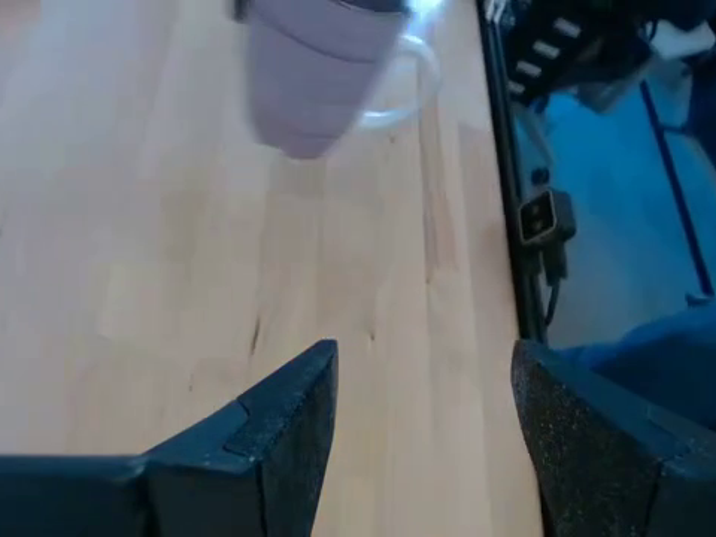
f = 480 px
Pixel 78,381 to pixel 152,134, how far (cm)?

I get 19.0 centimetres.

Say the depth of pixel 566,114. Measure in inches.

Roughly 86.0 inches from the viewpoint.

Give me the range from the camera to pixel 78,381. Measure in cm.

It's 29.3 centimetres away.

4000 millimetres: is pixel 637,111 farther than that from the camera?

no

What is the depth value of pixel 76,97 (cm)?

Maybe 36.6 centimetres.

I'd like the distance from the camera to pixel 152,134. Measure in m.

Pixel 152,134 sits about 0.377 metres away.

